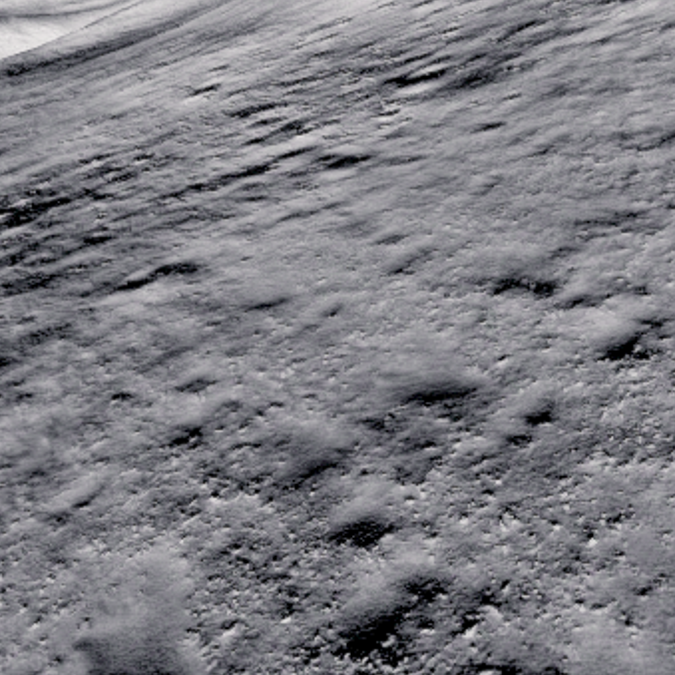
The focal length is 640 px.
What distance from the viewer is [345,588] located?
261 inches

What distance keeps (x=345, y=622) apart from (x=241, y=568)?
55.3 inches

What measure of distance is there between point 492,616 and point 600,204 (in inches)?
263

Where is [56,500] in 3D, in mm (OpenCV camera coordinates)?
(-3581, 1990, 9260)

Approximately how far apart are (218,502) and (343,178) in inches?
331

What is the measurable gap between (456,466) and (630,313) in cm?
299

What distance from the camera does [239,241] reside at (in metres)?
13.6

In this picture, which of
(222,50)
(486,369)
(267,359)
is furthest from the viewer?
(222,50)

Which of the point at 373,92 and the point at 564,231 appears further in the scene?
the point at 373,92

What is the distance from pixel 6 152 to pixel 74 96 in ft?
28.1

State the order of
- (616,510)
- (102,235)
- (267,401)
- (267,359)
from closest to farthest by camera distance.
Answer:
(616,510), (267,401), (267,359), (102,235)

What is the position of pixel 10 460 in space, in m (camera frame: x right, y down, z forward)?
(-4.70, 1.66, 10.36)

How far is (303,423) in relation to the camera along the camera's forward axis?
863 cm

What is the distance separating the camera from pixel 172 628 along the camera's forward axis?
708 cm

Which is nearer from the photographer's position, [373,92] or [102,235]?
[102,235]

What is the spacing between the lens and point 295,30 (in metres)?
28.1

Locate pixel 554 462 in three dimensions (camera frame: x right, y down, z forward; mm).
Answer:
(2258, 1243, 6721)

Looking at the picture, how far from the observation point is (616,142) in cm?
1101

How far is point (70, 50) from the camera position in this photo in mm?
69735

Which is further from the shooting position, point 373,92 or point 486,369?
point 373,92

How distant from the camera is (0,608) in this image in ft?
26.8

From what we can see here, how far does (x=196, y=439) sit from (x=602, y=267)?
606 centimetres

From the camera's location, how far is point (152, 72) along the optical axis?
3320 cm
